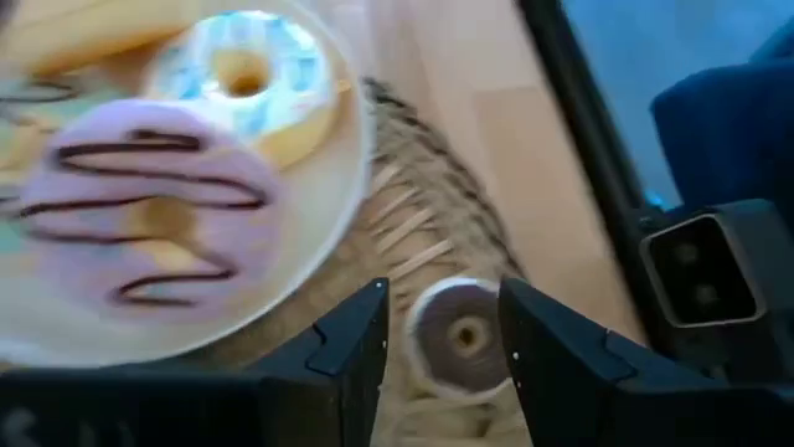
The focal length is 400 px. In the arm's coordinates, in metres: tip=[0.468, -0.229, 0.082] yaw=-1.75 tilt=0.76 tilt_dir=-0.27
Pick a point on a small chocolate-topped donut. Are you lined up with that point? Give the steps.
Small chocolate-topped donut: pixel (458, 338)
Going straight down, the gripper lands at: (414, 330)
Error right in the picture ≈ 0.018 m
Error up in the picture ≈ -0.003 m
Picture right, in the arm's axes = (cos(yaw), sin(yaw)) = (cos(-1.75), sin(-1.75)) = (-0.178, -0.984)
Picture up, in the arm's axes = (-sin(yaw), cos(yaw)) = (0.984, -0.178)
Move = error right × picture right + error up × picture up = 0.018 × (-0.178, -0.984) + (-0.003) × (0.984, -0.178) = (-0.006, -0.017) m
Goal = tip + move = (0.468, -0.229) + (-0.006, -0.017) = (0.462, -0.246) m
Distance to move = √((-0.006)² + (-0.017)²) = 0.018 m
Lined up (within 0.02 m)? 0.018 < 0.02, so yes
